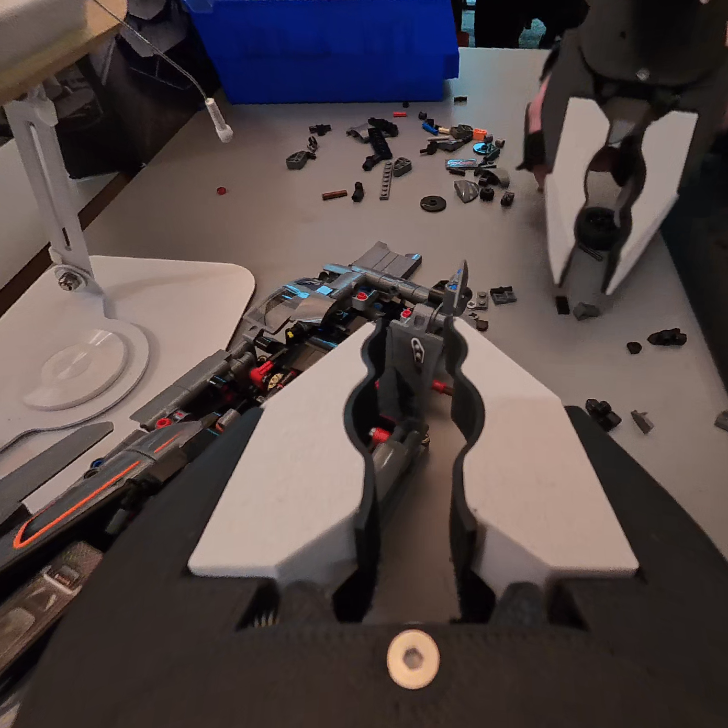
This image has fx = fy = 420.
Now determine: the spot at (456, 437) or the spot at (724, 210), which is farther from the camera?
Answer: The spot at (724, 210), by depth.
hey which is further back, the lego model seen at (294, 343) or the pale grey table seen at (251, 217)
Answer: I think the pale grey table.
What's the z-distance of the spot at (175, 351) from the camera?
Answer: Roughly 29.9 cm.
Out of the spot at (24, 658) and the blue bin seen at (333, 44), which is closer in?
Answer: That's the spot at (24, 658).
